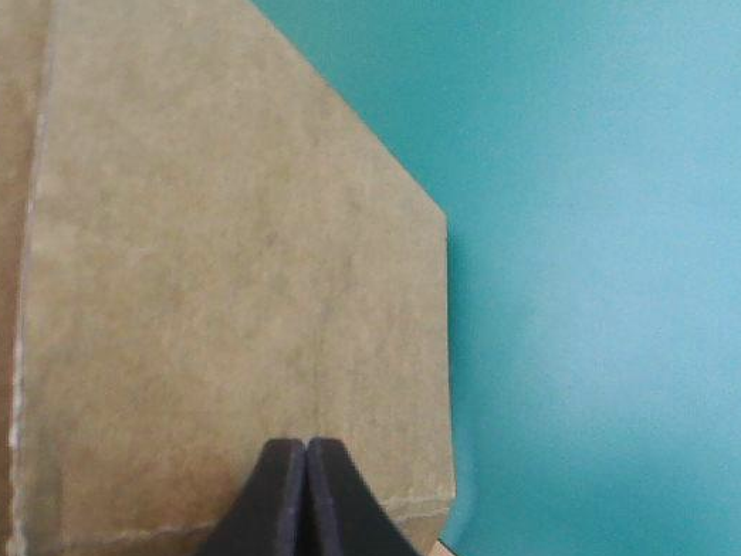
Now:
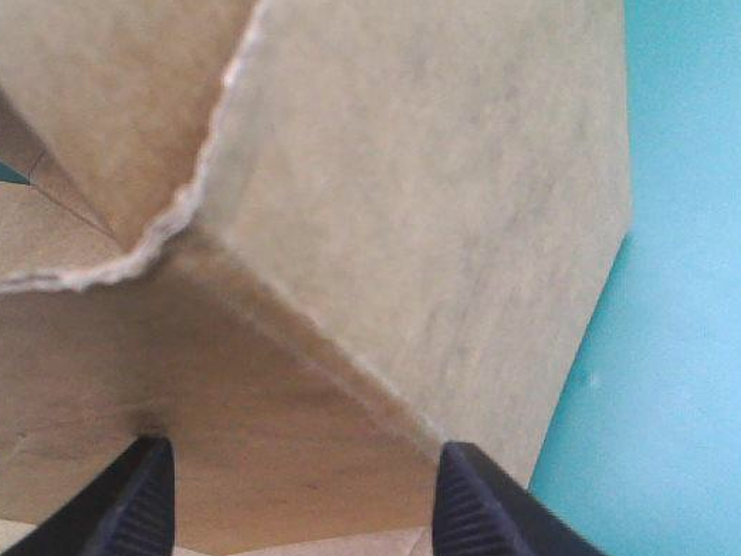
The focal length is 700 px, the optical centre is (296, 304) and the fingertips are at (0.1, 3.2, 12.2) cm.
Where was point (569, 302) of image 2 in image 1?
[418, 320]
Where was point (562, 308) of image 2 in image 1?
[413, 330]
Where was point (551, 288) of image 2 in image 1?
[393, 325]
